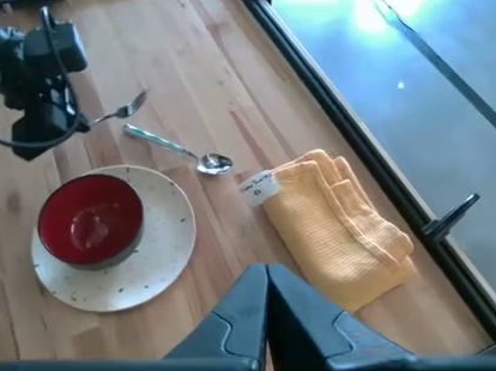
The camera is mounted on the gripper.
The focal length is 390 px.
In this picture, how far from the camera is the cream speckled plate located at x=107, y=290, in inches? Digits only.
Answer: 18.1
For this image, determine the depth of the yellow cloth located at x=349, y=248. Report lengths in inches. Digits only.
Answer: 18.5
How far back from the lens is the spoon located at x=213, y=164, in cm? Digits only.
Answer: 55.6
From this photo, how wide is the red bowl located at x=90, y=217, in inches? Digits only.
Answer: 4.5
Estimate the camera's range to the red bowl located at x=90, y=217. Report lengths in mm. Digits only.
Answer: 474
